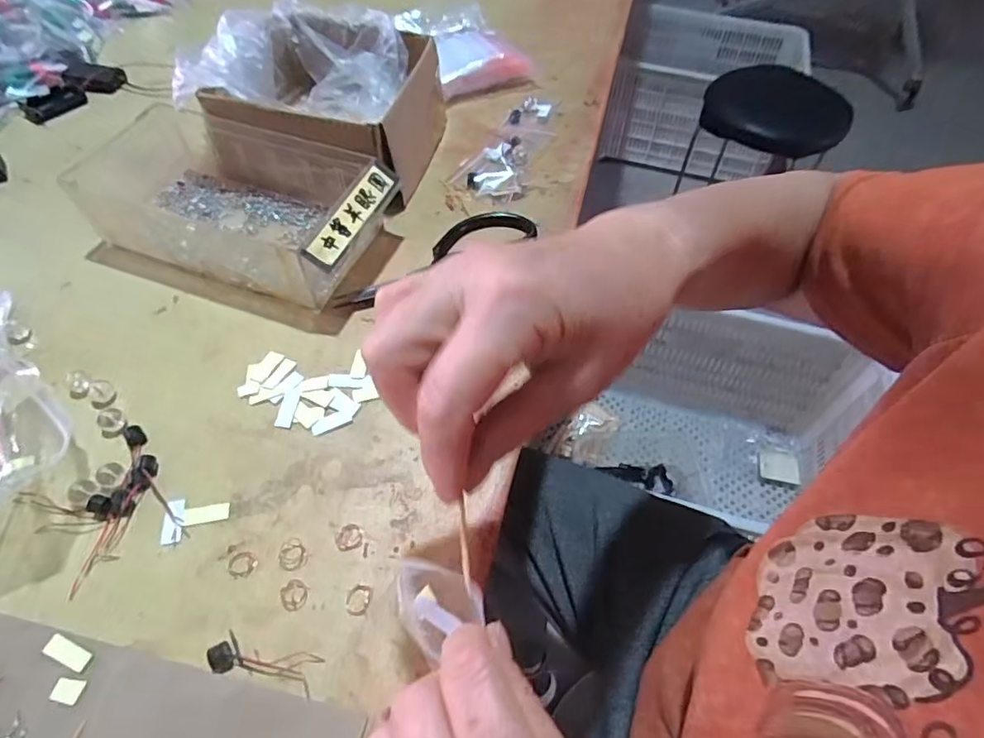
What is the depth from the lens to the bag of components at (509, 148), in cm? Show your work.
Opposite edges: (556, 108), (474, 197)
Physical size parallel to the image plane ≈ 12.7 cm
Size in pixels = √((556 - 474)² + (197 - 108)²) = 121 px
Focal length ≈ 560 px
Depth = focal length · physical size / size in pixels = 560 · 12.7 / 121 = 58.8 cm
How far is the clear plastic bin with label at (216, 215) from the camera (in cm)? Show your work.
Opposite edges: (82, 155), (372, 243)
Physical size parallel to the image plane ≈ 25.8 cm
Size in pixels = √((372 - 82)² + (243 - 155)²) = 303 px
Depth = focal length · physical size / size in pixels = 560 · 25.8 / 303 = 47.7 cm
